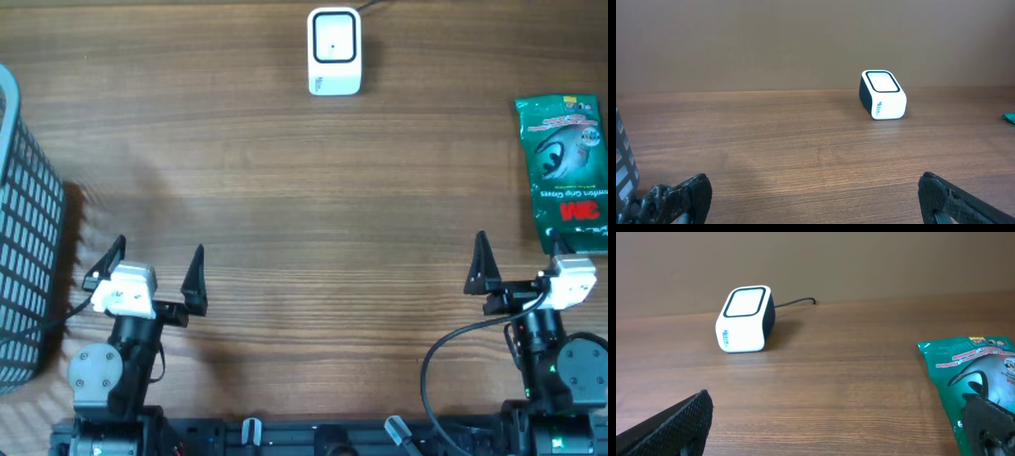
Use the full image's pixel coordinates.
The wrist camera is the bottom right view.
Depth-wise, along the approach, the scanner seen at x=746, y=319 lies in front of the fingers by 13.6 inches.
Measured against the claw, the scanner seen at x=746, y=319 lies left.
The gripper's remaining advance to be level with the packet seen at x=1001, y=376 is 7.4 inches.
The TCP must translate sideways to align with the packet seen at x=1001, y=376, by 7.9 inches right.
